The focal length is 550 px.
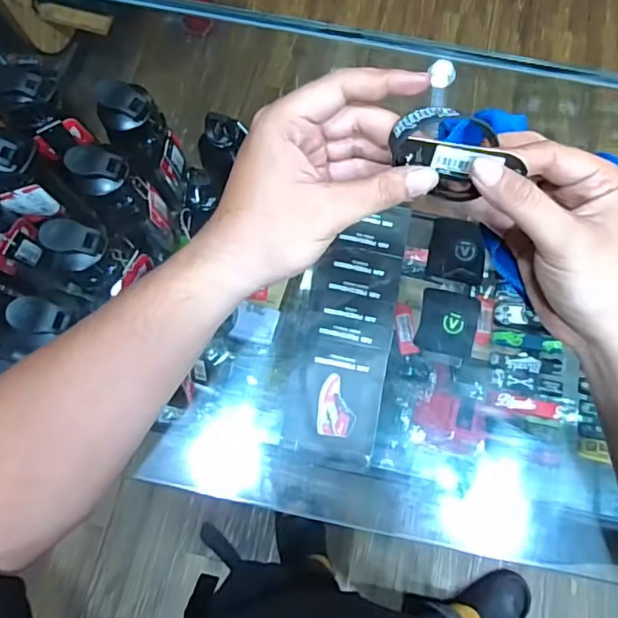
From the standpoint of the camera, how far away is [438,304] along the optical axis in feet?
2.280

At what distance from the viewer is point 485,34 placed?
1.929 metres

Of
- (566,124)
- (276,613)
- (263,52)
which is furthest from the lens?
(263,52)

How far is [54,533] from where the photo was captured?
14.01 inches

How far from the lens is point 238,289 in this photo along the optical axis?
12.88 inches

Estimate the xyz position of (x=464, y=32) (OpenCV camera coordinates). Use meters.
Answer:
(0.587, -1.045, 1.937)

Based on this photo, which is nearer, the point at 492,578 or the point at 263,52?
the point at 492,578

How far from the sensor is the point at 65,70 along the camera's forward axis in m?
1.764

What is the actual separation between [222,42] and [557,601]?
1.989 m

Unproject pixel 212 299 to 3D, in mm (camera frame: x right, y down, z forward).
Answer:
(-55, -9, 328)

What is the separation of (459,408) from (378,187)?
793 millimetres

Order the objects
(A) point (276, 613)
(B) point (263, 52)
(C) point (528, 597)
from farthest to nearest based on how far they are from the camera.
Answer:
(B) point (263, 52)
(C) point (528, 597)
(A) point (276, 613)

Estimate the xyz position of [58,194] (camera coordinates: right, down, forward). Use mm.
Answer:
(-285, -136, 628)

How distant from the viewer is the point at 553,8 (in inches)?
76.97

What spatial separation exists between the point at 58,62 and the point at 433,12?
134.2cm

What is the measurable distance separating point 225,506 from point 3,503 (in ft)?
4.405

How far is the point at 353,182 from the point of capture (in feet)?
1.034

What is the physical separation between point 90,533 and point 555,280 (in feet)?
5.270

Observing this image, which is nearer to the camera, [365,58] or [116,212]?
[116,212]

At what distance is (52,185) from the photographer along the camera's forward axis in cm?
61.8

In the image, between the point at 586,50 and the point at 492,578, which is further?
the point at 586,50

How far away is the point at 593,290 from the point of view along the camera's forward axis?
0.306 metres

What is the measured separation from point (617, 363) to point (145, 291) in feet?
0.922
